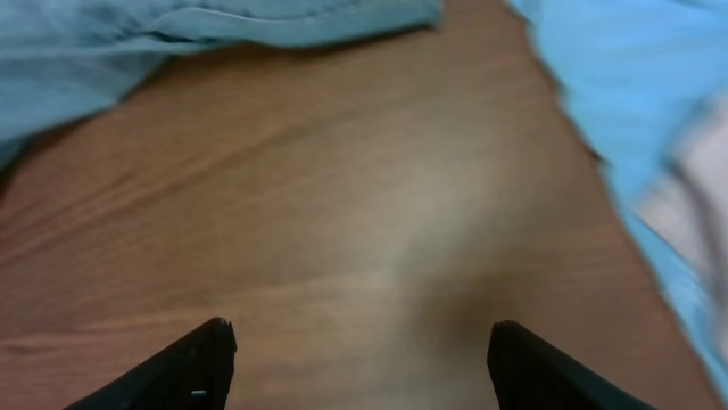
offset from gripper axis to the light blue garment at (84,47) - 0.23 m to the left; 0.06 m up
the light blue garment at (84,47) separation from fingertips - 0.35 m
